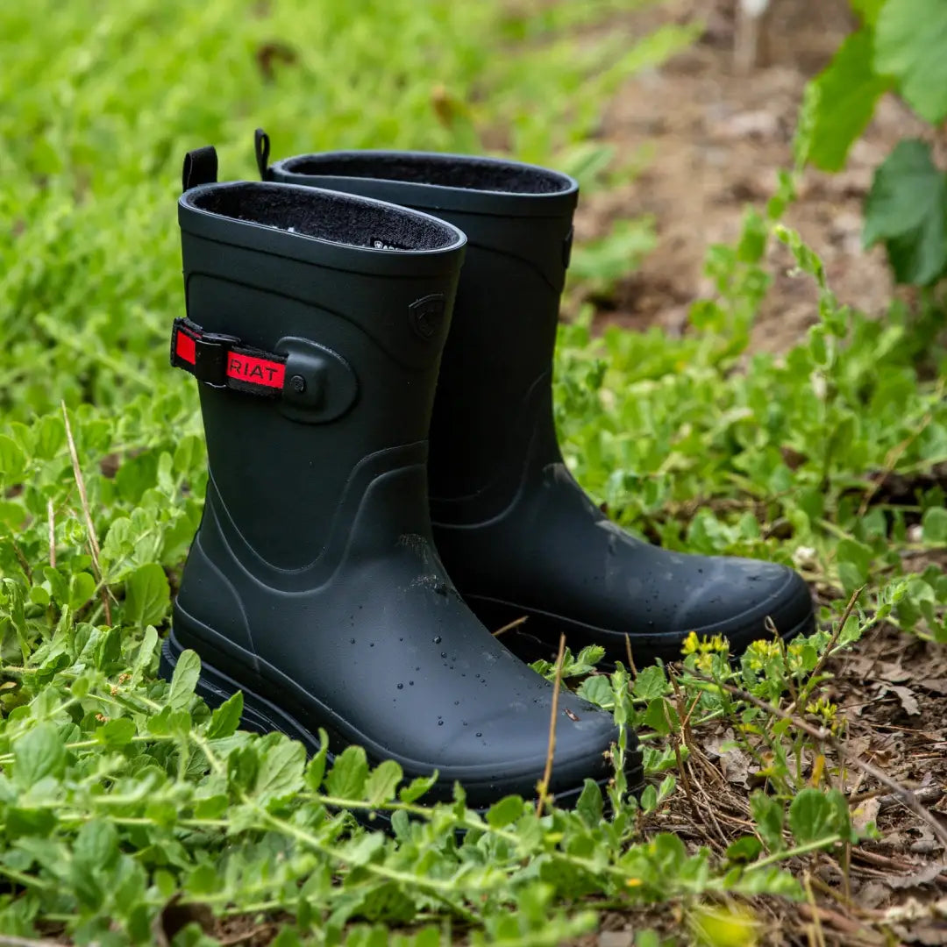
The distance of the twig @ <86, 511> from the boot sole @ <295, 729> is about 0.182 m.
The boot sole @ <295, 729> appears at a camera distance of 0.997 m.
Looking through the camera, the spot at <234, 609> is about 1.012 m away.
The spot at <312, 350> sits 0.951 m from the camera.
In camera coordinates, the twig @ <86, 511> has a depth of 1.074 m.
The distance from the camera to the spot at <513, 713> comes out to 0.949 m.
